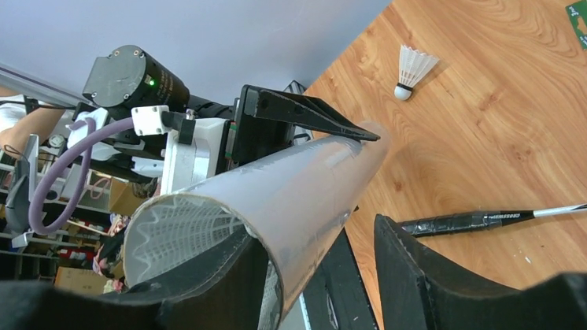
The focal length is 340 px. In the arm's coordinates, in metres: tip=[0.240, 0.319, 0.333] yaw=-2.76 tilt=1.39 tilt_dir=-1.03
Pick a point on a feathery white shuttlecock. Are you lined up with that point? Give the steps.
Feathery white shuttlecock: at (417, 62)
Going straight down, the gripper lands at: (511, 293)
Gap right in the picture ≈ -0.044 m
Gap up in the picture ≈ 0.330 m
Picture right, in the arm's axes = (cos(yaw), sin(yaw)) = (cos(-2.76), sin(-2.76)) = (-0.928, -0.372)
Picture up, in the arm's axes = (-sin(yaw), cos(yaw)) = (0.372, -0.928)
Move = gap right × picture right + gap up × picture up = -0.044 × (-0.928, -0.372) + 0.330 × (0.372, -0.928) = (0.164, -0.290) m
Target = tip + move = (0.240, 0.319) + (0.164, -0.290) = (0.404, 0.029) m
Length of the move = √(0.164² + (-0.290)²) = 0.333 m
Lined up (within 0.02 m)? 0.333 ≥ 0.02, so no
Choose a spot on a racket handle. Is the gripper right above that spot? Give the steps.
Racket handle: at (472, 221)
Going straight down, the gripper lands at: (511, 293)
Gap right in the picture ≈ -0.019 m
Gap up in the picture ≈ 0.080 m
Picture right, in the arm's axes = (cos(yaw), sin(yaw)) = (cos(-2.76), sin(-2.76)) = (-0.928, -0.372)
Picture up, in the arm's axes = (-sin(yaw), cos(yaw)) = (0.372, -0.928)
Move = gap right × picture right + gap up × picture up = -0.019 × (-0.928, -0.372) + 0.080 × (0.372, -0.928) = (0.047, -0.067) m
Target = tip + move = (0.240, 0.319) + (0.047, -0.067) = (0.287, 0.252) m
Length of the move = √(0.047² + (-0.067)²) = 0.082 m
Lined up (within 0.02 m)? 0.082 ≥ 0.02, so no
